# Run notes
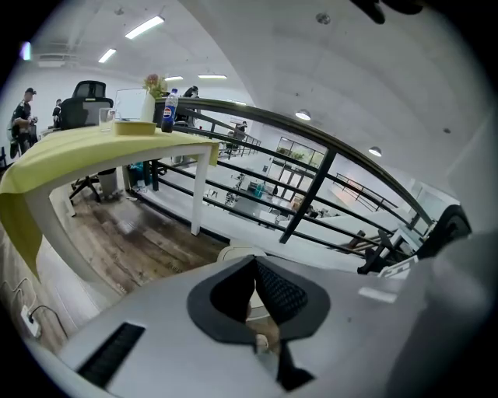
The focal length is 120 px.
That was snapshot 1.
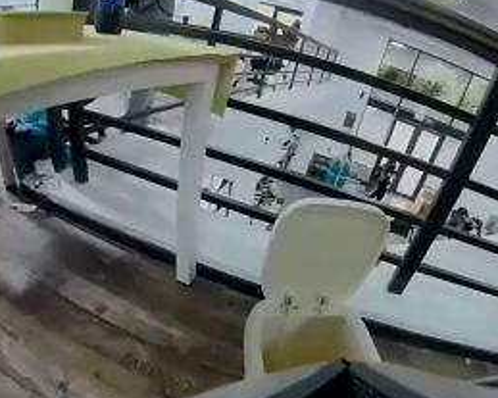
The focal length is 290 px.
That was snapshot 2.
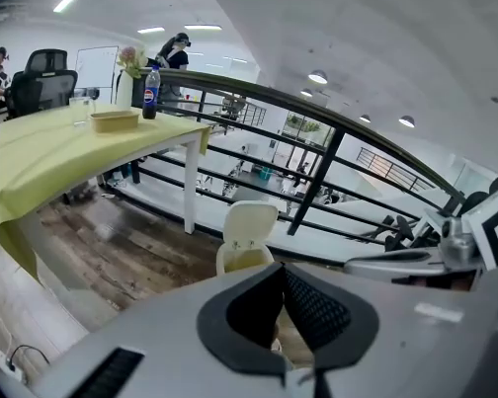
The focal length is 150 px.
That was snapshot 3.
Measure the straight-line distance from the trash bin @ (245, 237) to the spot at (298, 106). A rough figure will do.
0.7 m

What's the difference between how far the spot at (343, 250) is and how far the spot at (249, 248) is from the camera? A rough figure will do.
0.5 m

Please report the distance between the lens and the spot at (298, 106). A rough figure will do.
0.7 m

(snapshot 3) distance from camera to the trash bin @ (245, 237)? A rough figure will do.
0.6 m

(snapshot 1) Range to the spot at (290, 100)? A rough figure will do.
3.5 m

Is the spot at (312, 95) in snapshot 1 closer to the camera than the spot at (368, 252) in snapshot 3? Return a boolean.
false

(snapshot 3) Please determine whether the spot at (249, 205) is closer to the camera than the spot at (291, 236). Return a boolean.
true

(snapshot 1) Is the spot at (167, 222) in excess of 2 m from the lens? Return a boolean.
false

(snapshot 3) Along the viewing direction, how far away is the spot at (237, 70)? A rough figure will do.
3.9 m

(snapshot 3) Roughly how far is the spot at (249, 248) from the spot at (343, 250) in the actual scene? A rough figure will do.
1.0 m

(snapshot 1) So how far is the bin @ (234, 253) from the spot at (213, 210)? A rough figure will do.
0.8 m

